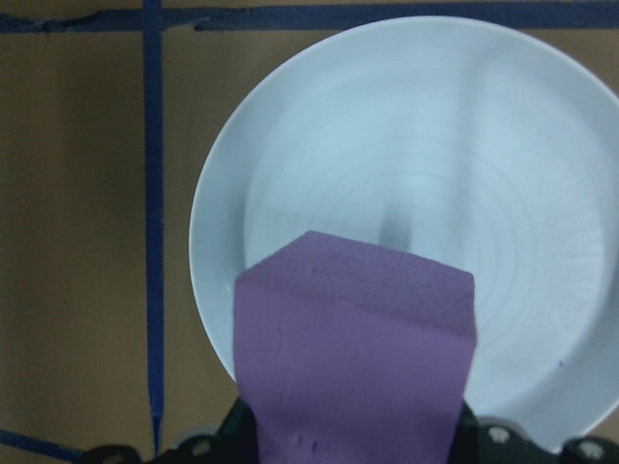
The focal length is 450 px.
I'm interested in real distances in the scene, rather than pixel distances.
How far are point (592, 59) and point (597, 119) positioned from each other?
0.02m

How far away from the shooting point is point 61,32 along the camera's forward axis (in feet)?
0.72

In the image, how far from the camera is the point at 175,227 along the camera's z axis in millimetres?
223

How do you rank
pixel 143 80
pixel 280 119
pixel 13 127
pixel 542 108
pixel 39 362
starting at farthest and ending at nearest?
pixel 39 362, pixel 13 127, pixel 143 80, pixel 280 119, pixel 542 108

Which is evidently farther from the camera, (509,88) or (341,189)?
(341,189)

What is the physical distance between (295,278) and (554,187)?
0.12 metres

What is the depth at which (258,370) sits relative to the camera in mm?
123

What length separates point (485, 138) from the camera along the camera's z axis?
0.18 m

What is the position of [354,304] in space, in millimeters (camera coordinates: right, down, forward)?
(10, 18, 113)

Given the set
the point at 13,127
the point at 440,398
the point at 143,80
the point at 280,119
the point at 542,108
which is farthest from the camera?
the point at 13,127

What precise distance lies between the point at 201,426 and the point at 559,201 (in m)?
0.20

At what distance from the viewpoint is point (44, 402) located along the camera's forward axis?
0.863 feet

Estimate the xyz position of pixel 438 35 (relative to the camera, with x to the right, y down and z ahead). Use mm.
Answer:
(46, -73, 166)

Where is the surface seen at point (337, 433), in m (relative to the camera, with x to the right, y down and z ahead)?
(0.006, 0.055, 0.121)

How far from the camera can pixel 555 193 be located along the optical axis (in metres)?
0.17

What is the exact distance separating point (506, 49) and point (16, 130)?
0.780ft

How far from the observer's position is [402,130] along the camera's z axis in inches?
7.19

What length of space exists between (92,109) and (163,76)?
4.3cm

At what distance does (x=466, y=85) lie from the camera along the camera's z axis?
172 millimetres

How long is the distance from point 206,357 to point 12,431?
0.15 m

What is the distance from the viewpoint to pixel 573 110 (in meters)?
0.16

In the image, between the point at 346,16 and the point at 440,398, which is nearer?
the point at 440,398

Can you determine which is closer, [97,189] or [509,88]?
[509,88]
